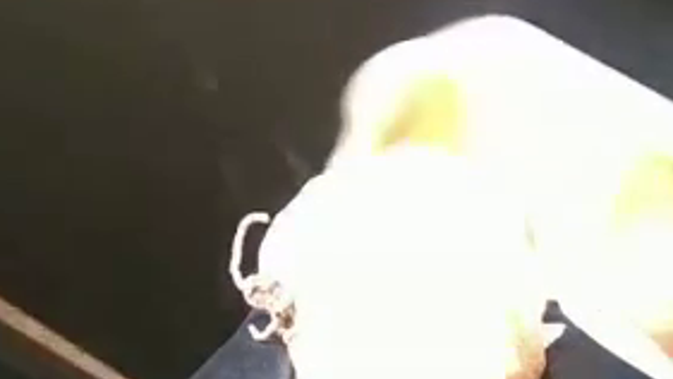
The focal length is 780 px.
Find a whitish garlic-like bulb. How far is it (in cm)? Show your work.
Pixel: (398, 277)
Edge pixels: (293, 359), (543, 283)
Size in the image = sqrt((543 - 293)^2 + (359 - 283)^2) = 261 px
True size: about 3.1 cm
Distance = focal length * true size / size in the image = 780 * 3.1 / 261 = 9.3 cm
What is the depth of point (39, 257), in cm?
33.3
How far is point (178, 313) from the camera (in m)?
0.322
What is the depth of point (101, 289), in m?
0.330
